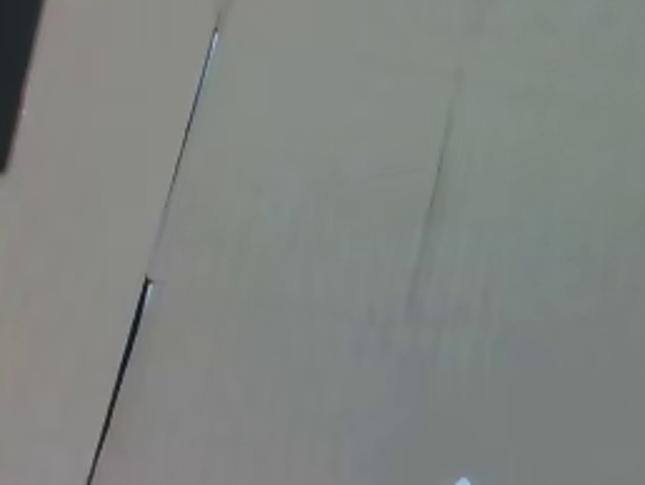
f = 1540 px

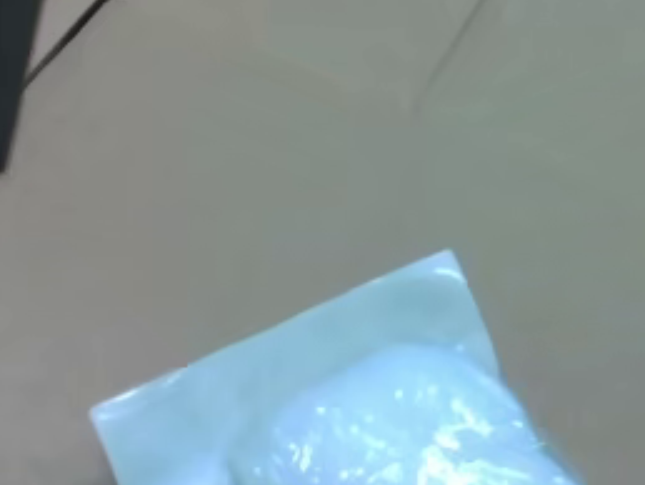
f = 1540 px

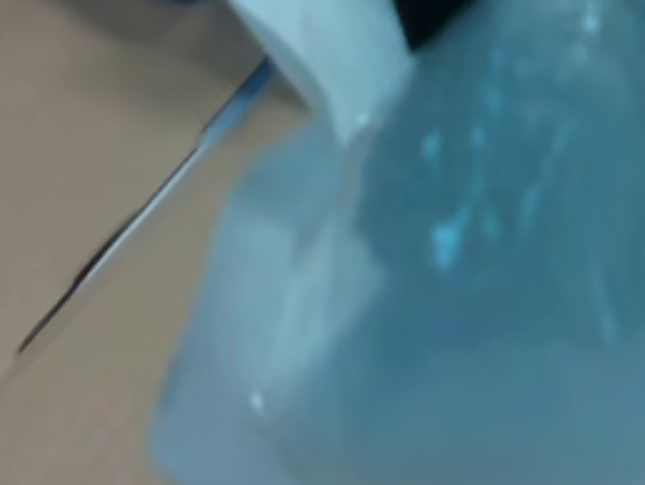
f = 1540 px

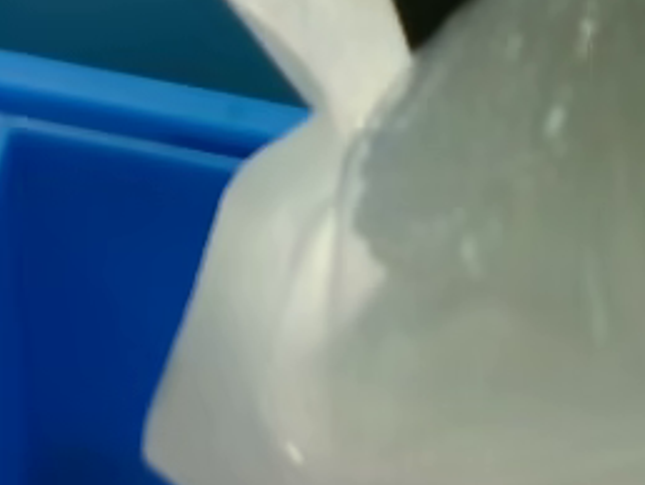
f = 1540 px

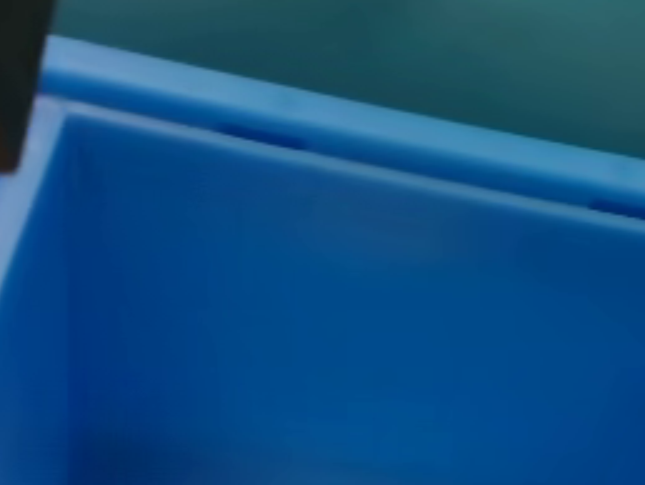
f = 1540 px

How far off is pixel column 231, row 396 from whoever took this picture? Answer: Roughly 34.1 centimeters.
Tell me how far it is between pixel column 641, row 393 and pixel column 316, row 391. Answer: Straight line: 7.0 centimeters.
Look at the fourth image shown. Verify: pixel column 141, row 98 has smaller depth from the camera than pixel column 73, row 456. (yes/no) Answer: yes
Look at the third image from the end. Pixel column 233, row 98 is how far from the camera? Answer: 45.9 centimeters.
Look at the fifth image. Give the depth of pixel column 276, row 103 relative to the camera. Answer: Maybe 26.5 centimeters.
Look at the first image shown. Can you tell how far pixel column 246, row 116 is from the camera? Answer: Depth: 45.4 centimeters.
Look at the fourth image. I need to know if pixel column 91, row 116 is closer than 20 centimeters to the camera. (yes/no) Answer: no
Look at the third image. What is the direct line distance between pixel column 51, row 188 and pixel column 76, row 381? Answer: I'd say 6.3 centimeters.
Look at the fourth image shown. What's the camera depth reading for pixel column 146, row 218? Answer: It's 28.1 centimeters away.
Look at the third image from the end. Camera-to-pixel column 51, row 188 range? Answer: The depth is 43.7 centimeters.
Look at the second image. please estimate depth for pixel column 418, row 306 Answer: The depth is 27.9 centimeters.
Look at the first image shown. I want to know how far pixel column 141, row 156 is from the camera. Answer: Its depth is about 45.1 centimeters.
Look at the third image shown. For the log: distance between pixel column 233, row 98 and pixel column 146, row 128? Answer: They're about 2.7 centimeters apart.
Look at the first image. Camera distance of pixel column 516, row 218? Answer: The camera is 43.5 centimeters from pixel column 516, row 218.
